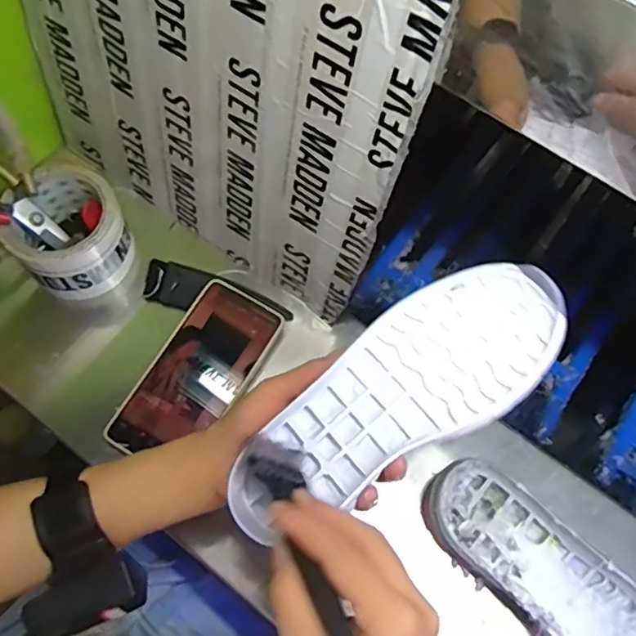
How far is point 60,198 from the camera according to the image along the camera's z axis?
0.535 metres

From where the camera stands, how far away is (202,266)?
1.848 ft

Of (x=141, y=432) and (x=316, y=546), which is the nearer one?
(x=316, y=546)

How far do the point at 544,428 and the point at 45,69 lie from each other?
56.2 cm

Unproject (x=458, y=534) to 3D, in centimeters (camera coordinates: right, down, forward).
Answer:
(10.8, 16.6, 44.8)

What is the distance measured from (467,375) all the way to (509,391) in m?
0.027

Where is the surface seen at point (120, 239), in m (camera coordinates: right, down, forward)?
(-0.173, -0.068, 0.512)

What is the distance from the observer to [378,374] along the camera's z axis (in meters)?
0.366

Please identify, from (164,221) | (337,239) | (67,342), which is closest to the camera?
(337,239)

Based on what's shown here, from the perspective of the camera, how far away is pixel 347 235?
0.428 metres

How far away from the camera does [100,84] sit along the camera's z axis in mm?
483

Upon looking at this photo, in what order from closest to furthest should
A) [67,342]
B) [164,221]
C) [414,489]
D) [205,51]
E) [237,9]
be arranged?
[237,9] → [205,51] → [414,489] → [164,221] → [67,342]

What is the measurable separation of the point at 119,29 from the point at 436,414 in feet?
1.143

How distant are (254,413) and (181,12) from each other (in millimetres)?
262

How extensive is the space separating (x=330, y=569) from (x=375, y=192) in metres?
0.226

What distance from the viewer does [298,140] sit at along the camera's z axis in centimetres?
38.7

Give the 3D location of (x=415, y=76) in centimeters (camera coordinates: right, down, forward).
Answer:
(5.0, -12.5, 30.2)

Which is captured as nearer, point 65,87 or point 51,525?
point 51,525

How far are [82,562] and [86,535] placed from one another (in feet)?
0.056

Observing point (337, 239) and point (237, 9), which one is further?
point (337, 239)

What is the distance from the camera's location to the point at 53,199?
0.532 m

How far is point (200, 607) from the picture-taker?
569 millimetres

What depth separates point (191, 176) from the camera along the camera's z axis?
1.659ft
